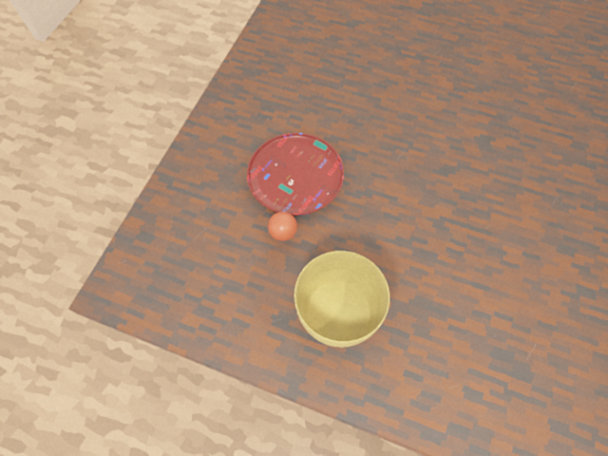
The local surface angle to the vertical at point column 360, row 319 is 90 deg.
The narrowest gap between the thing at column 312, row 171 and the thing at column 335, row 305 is 103 millimeters.
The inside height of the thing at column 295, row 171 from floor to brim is 9 millimeters.
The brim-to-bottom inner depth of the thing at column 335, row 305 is 73 millimeters.
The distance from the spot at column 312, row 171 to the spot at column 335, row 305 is 226 millimeters.
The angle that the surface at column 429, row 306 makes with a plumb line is 90 deg.
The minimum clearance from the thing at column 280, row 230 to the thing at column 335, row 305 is 70 millimeters.
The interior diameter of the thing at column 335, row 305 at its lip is 116 millimeters.
